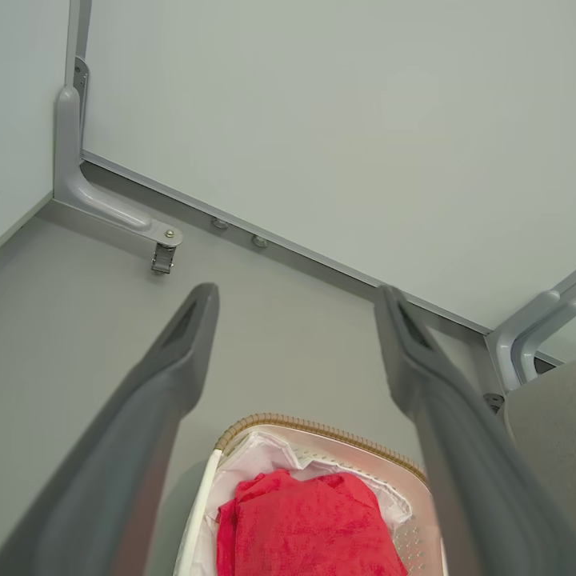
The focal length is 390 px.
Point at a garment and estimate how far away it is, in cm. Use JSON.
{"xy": [304, 529], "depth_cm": 38.3}
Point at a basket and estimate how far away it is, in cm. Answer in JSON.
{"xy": [318, 441], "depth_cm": 46.1}
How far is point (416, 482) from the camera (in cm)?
47.3
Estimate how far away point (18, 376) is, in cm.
49.3
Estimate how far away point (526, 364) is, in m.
0.874
